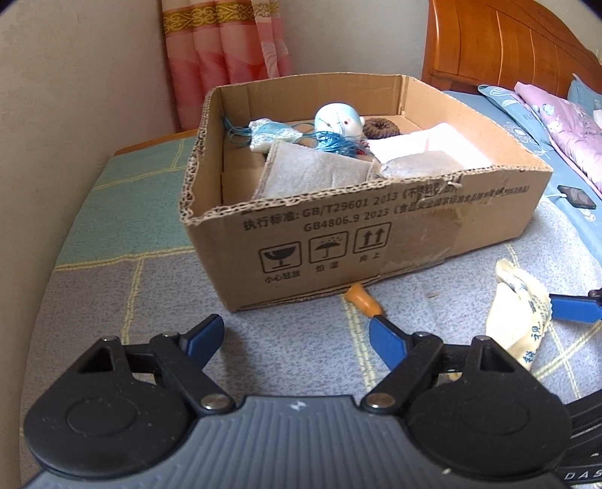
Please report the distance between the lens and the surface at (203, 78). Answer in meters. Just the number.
0.581
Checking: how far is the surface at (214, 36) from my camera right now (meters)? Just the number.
0.513
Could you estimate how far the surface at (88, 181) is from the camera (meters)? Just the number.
0.277
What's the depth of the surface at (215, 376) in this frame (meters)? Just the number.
0.139
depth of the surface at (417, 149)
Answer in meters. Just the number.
0.229
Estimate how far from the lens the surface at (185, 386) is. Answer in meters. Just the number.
0.063
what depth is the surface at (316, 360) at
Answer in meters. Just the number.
0.145
